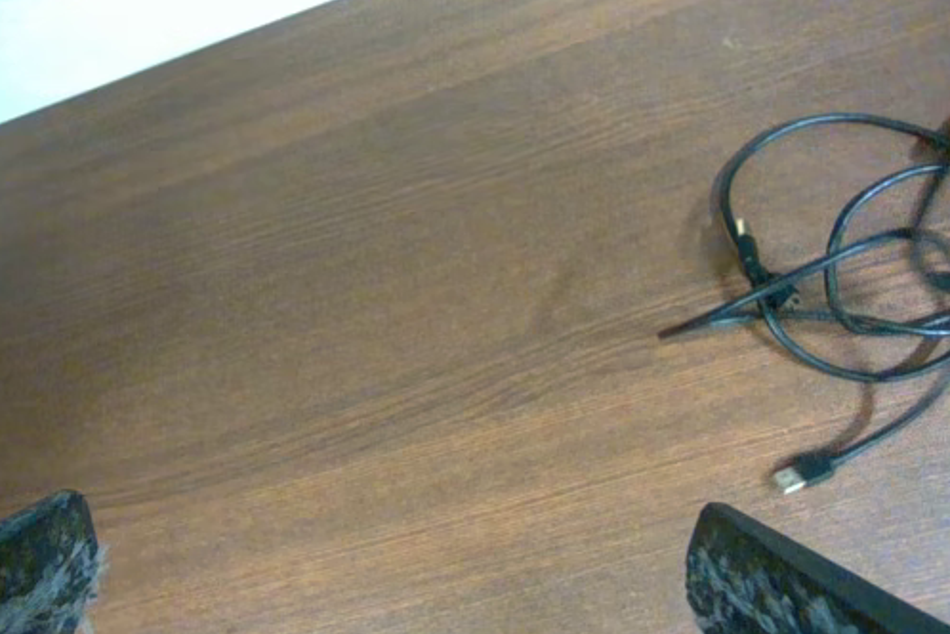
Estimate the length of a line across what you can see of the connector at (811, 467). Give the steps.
True span: about 3.6 cm
Edge pixels: (776, 481), (833, 460)
Apparent span = sqrt((833 - 776)^2 + (481 - 460)^2) = 61 px
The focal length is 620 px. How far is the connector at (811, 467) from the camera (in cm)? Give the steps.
Distance = focal length * true span / apparent span = 620 * 3.6 / 61 = 36.6 cm
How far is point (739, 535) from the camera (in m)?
0.084
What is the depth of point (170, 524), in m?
0.437
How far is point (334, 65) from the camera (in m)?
0.560
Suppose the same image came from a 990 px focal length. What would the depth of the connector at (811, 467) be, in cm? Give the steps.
Distance = focal length * true span / apparent span = 990 * 3.6 / 61 = 58.4 cm
